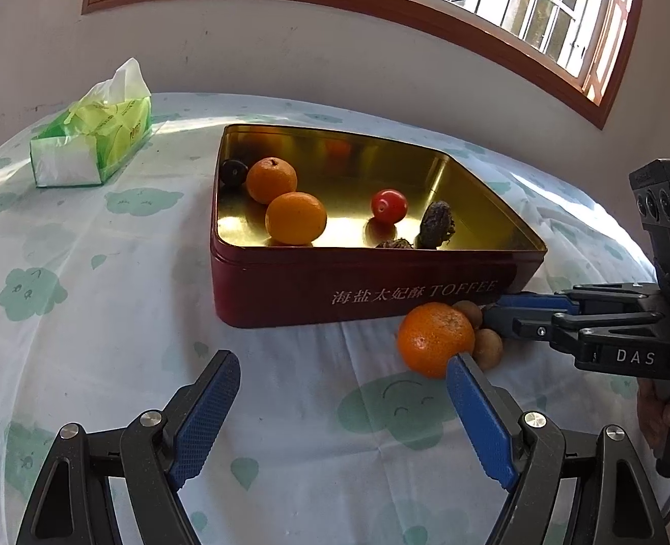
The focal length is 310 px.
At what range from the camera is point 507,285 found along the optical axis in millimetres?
207

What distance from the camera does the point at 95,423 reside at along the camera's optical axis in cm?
9.5

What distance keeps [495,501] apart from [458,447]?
0.037 m

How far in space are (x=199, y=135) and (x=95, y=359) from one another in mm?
307

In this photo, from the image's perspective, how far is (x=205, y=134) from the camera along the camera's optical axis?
1.103 feet

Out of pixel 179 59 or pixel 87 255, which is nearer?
pixel 87 255

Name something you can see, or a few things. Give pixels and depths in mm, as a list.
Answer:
- small dark round fruit (233, 173): 240 mm
- green tissue pack (92, 139): 192 mm

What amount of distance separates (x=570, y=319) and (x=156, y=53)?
834 millimetres

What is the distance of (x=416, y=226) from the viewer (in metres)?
0.273

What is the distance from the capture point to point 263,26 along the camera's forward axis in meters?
0.505

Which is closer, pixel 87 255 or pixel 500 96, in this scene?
pixel 87 255

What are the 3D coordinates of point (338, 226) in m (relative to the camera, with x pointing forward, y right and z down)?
(0.244, 0.003, -0.036)

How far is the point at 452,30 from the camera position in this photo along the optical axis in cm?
51.9

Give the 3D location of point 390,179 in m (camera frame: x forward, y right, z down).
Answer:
(0.326, 0.060, -0.101)

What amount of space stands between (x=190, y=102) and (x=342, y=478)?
1.803 ft

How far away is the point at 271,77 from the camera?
23.16 inches

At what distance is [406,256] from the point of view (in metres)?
0.153

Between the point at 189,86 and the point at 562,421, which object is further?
the point at 189,86
